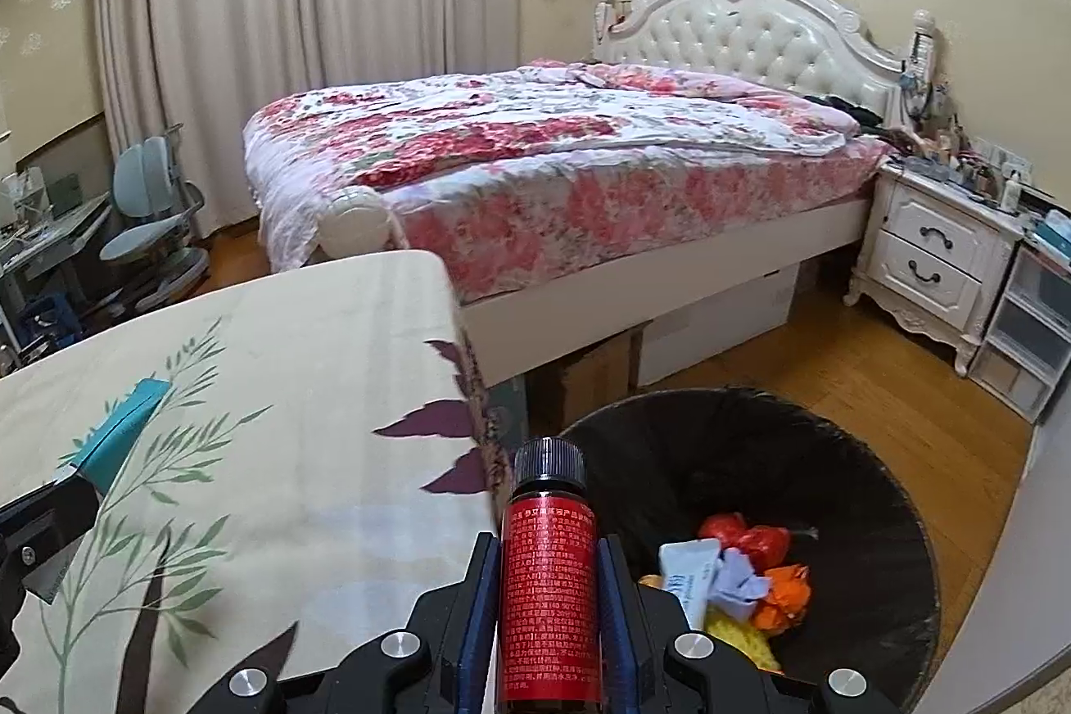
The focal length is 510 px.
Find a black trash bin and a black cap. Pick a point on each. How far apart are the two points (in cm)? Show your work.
Black trash bin: pixel (834, 463), depth ≈ 33.0 cm
Black cap: pixel (549, 462), depth ≈ 12.9 cm
Gap in the image plane ≈ 21.0 cm
Depth gap = 33.0 - 12.9 = 20.1 cm
Total distance = sqrt(gap in the image plane^2 + depth gap^2) = sqrt(21.0^2 + 20.1^2) = 29.1 cm
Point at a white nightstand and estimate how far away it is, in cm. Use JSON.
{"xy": [934, 257], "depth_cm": 121.9}
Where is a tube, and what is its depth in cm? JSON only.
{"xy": [688, 577], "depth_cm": 31.5}
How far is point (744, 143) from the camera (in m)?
0.937
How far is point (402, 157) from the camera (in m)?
0.621
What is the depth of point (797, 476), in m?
0.357
